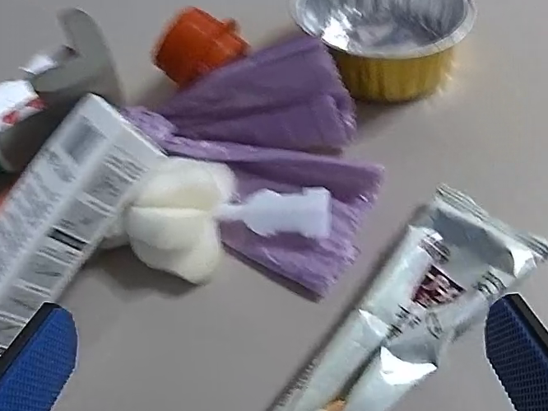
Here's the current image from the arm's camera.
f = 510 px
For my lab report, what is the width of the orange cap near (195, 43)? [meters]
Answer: Around 0.043 m, I'd say.
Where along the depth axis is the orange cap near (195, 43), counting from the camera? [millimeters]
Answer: Somewhere near 221 mm.
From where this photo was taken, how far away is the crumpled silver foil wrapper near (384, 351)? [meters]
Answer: 0.155 m or so.
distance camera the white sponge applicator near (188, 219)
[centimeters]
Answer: Roughly 18.4 cm.
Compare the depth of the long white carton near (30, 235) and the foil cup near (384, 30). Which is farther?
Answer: The foil cup, I'd say.
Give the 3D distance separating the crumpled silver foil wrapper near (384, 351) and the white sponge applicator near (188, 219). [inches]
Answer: I get 3.3 in.
